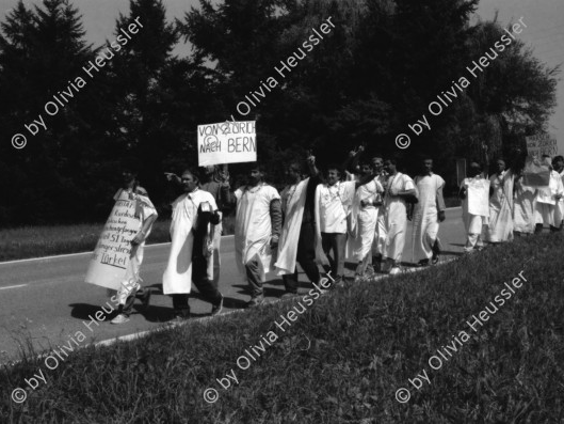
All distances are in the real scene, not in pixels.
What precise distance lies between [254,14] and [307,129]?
655 cm

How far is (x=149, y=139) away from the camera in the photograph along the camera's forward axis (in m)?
34.1

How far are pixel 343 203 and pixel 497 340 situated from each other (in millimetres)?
4923

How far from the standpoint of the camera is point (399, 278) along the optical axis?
8759 millimetres

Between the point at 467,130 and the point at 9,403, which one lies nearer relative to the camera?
the point at 9,403

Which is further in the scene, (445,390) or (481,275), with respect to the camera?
(481,275)

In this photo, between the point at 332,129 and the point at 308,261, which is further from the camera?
the point at 332,129

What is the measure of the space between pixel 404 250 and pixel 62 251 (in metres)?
8.34

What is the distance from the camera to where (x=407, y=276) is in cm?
893

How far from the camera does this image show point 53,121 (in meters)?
33.4

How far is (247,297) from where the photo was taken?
962cm

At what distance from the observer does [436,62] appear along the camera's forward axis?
35.7 metres

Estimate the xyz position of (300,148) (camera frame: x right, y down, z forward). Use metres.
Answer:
(0.90, -3.12, 34.77)

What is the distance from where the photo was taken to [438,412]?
15.8 feet

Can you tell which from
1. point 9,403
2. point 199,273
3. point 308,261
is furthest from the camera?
point 308,261

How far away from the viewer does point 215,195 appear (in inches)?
372

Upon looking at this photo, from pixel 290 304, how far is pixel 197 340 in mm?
1703

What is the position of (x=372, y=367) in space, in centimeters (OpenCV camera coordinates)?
(71, 122, 548)

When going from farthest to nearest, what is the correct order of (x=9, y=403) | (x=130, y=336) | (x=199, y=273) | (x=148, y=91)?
(x=148, y=91), (x=199, y=273), (x=130, y=336), (x=9, y=403)

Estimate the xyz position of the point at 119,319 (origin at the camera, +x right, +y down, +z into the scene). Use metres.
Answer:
(-1.87, 1.24, 8.06)

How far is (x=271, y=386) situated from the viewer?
5031 mm

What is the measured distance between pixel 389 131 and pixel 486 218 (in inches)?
857

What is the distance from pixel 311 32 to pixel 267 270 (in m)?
29.5
